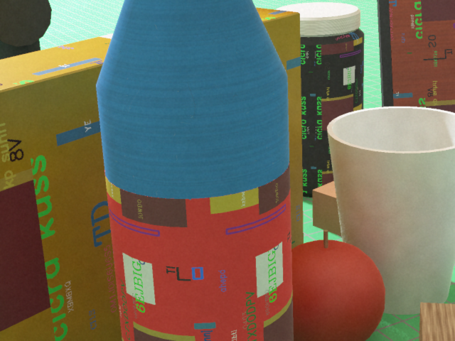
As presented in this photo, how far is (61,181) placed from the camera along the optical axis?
1.298 feet

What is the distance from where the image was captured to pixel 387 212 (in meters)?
0.49

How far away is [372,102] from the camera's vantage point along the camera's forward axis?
0.95 meters

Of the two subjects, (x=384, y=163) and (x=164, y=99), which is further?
(x=384, y=163)

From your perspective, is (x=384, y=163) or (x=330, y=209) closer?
(x=384, y=163)

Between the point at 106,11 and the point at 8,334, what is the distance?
1240 mm

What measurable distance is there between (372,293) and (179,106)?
20.4 cm

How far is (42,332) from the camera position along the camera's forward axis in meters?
0.41

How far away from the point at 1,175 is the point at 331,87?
1.139 feet

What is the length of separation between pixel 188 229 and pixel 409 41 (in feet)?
1.67

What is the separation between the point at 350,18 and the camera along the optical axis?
0.65 meters

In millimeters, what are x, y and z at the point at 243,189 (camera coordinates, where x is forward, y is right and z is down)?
(321, 6, 7)

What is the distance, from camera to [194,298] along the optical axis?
33.2 centimetres

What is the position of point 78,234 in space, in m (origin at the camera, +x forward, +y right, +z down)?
(0.410, -0.072, 0.031)

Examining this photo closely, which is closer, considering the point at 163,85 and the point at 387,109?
the point at 163,85

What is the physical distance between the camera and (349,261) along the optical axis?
46.5cm

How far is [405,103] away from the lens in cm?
78.0

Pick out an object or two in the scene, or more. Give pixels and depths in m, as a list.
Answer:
- cup [399,197]: 0.484 m
